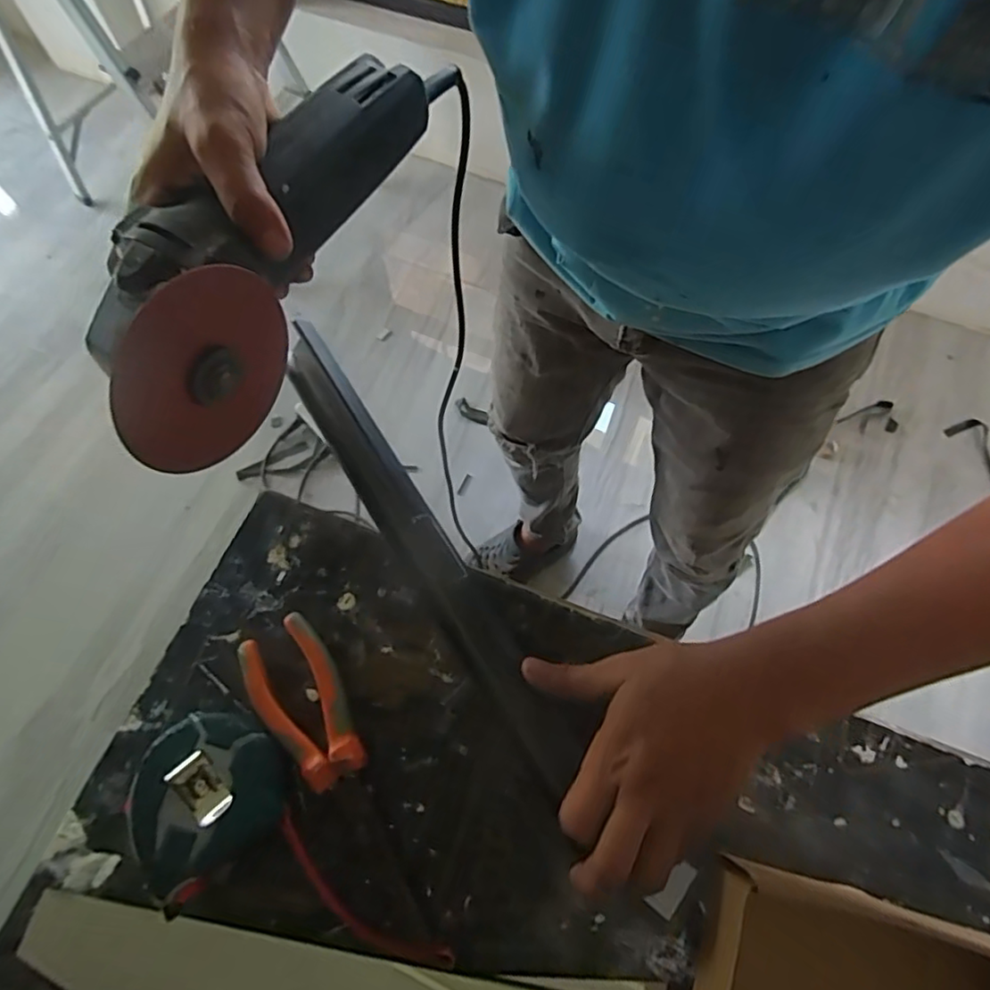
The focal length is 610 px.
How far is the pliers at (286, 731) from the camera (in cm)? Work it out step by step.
Edge pixels: (245, 640), (333, 785)
Real size across the view ≈ 10.7 cm
Apparent size = √((333 − 245)² + (785 − 640)²) = 170 px
Depth = focal length × real size ÷ apparent size = 610 × 10.7 ÷ 170 = 38.4 cm
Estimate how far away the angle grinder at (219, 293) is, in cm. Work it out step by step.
Edge pixels: (370, 55), (139, 464)
Real size across the view ≈ 26.1 cm
Apparent size = √((370 − 139)² + (464 − 55)²) = 470 px
Depth = focal length × real size ÷ apparent size = 610 × 26.1 ÷ 470 = 33.9 cm
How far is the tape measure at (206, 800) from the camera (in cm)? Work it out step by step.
Edge pixels: (138, 867), (278, 745)
Real size across the view ≈ 10.9 cm
Apparent size = √((278 − 138)² + (867 − 745)²) = 186 px
Depth = focal length × real size ÷ apparent size = 610 × 10.9 ÷ 186 = 35.7 cm
